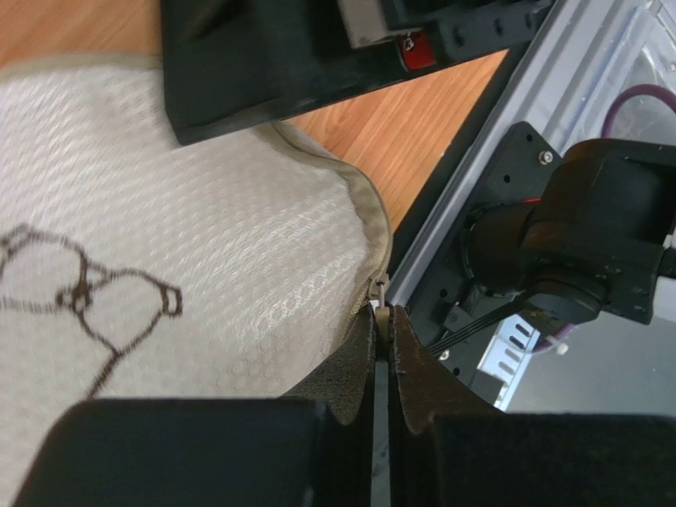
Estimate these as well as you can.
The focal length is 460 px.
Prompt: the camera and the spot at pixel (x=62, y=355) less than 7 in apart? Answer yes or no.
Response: no

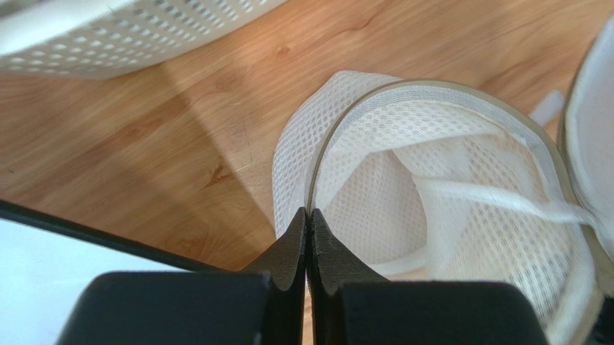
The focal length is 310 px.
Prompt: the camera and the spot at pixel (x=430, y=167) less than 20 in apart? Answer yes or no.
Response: yes

